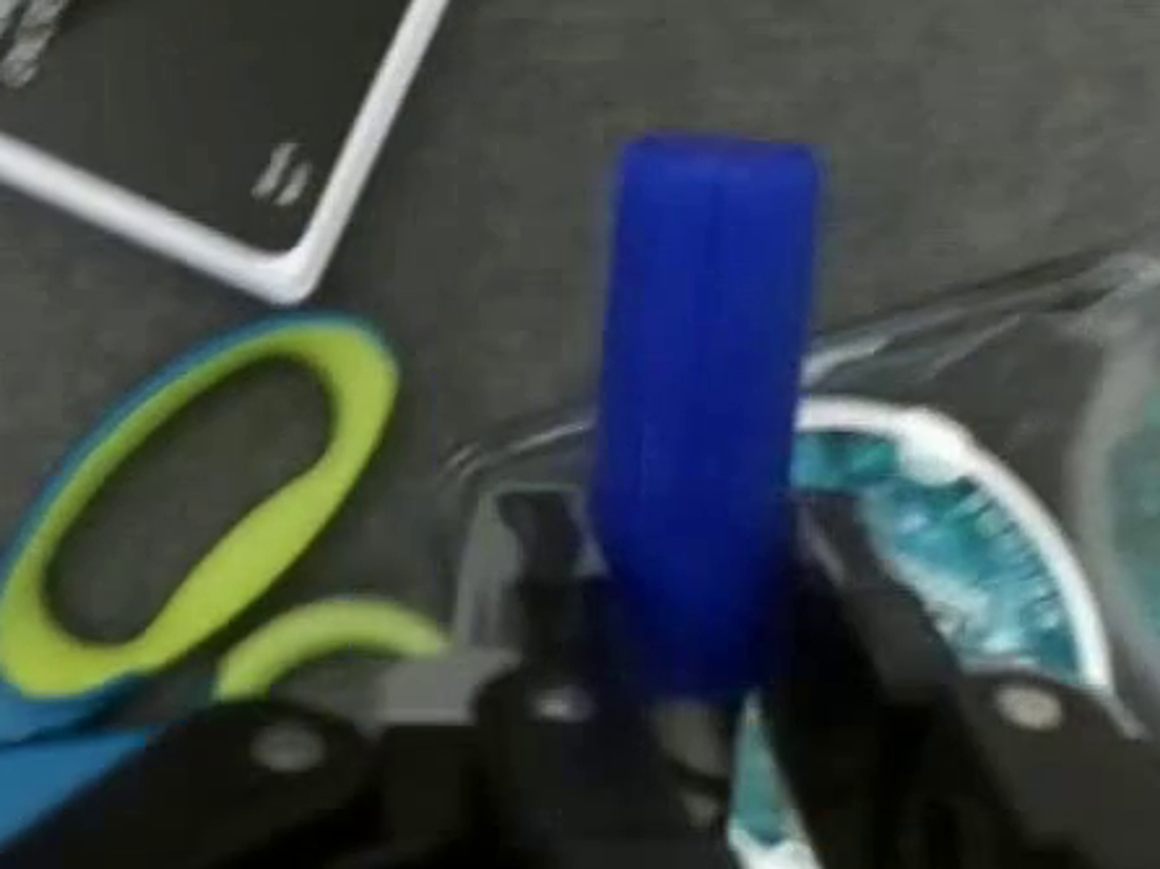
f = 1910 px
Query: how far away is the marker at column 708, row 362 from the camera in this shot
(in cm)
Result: 15.6 cm
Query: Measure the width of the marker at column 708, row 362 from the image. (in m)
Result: 0.017 m
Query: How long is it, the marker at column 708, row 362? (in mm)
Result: 47 mm
